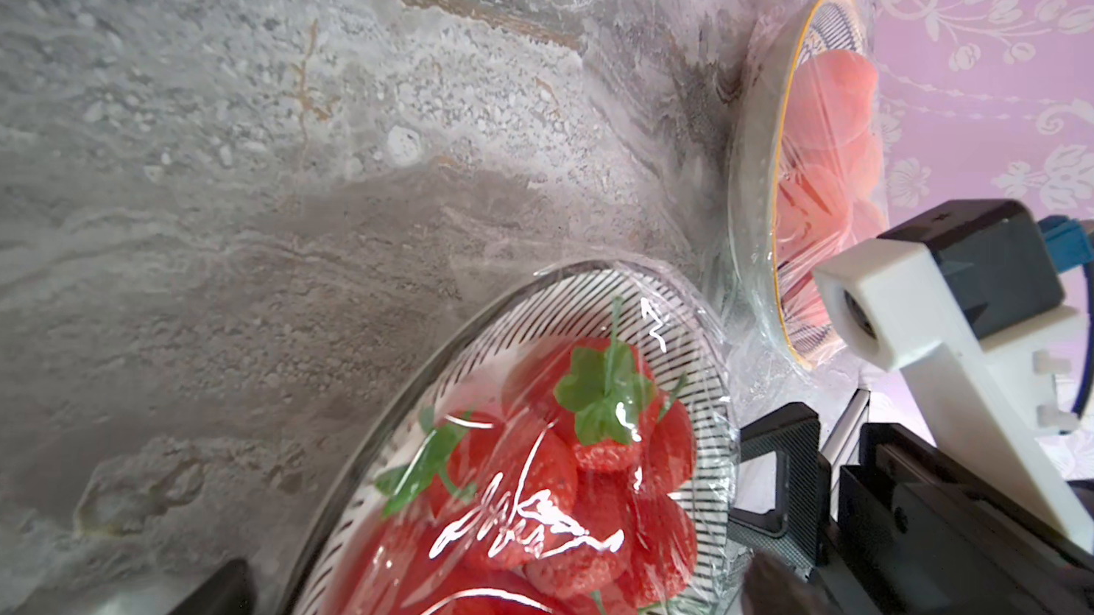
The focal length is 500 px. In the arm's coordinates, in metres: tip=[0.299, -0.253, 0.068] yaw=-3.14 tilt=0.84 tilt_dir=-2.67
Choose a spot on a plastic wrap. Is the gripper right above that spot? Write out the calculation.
Plastic wrap: at (805, 138)
Spot straight below the gripper: (416, 518)
Error right in the picture ≈ 0.249 m
Error up in the picture ≈ 0.109 m
Picture right, in the arm's axes = (cos(yaw), sin(yaw)) = (cos(-3.14), sin(-3.14)) = (-1.000, -0.002)
Picture up, in the arm's axes = (-sin(yaw), cos(yaw)) = (0.002, -1.000)
Move = error right · picture right + error up · picture up = 0.249 · (-1.000, -0.002) + 0.109 · (0.002, -1.000) = (-0.249, -0.109) m
New position = tip + move = (0.299, -0.253) + (-0.249, -0.109) = (0.050, -0.362) m
Length of the move = √((-0.249)² + (-0.109)²) = 0.272 m
Lined up (within 0.02 m)? 0.272 ≥ 0.02, so no
